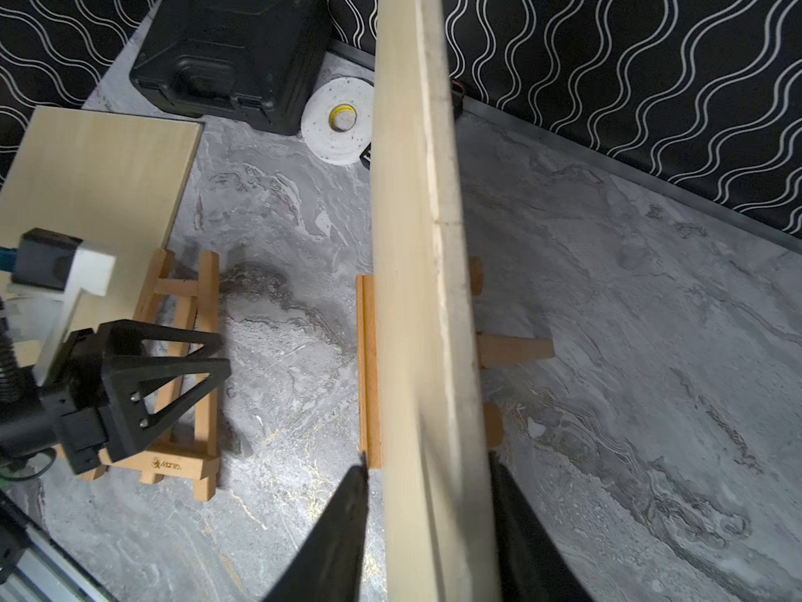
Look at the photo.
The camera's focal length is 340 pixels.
Input: Right or left: which way to slide the gripper toward the easel at (169, 458)?
Output: left
Input: How much farther forward along the gripper's axis is the easel at (169, 458) than the fingertips (centimeters)? Number only.
Output: 18.6
